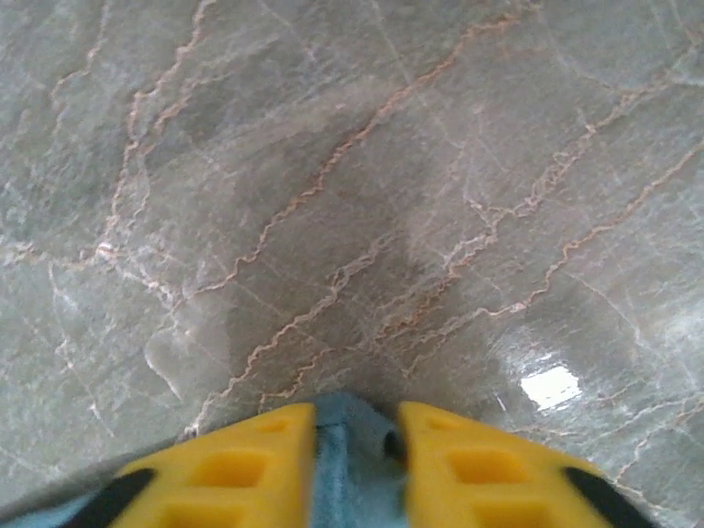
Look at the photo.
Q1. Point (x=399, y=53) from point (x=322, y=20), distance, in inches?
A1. 0.6

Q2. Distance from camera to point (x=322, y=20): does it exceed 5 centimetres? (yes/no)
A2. yes

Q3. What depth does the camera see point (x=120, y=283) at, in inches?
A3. 3.5

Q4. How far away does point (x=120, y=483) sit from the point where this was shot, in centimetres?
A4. 6.0

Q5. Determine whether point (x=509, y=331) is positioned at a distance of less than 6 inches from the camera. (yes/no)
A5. yes

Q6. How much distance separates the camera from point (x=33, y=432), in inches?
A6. 3.8

